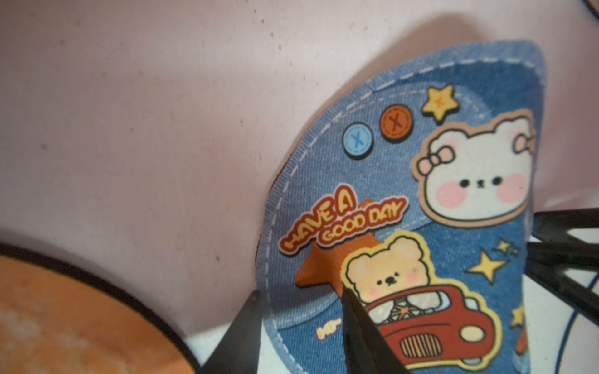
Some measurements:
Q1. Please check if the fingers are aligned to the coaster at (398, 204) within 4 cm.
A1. no

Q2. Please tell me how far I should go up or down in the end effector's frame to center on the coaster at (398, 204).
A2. Go 3.9 cm up.

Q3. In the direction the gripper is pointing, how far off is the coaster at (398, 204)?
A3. Estimated 1.7 cm.

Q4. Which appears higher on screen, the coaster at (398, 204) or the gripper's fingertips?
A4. In the picture, the coaster at (398, 204) appears higher than the gripper's fingertips.

